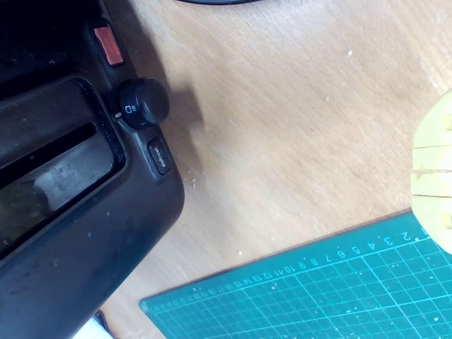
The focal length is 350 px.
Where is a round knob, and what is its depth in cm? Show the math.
Pixel: (144, 95)
Edges: (121, 108), (168, 97)
Size in pixels = √((168 − 121)² + (108 − 97)²) = 48 px
Actual size ≈ 3.6 cm
Depth = focal length × actual size ÷ size in pixels = 350 × 3.6 ÷ 48 = 26.2 cm
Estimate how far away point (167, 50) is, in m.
0.297
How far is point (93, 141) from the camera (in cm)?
23.4
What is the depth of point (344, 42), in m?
0.237
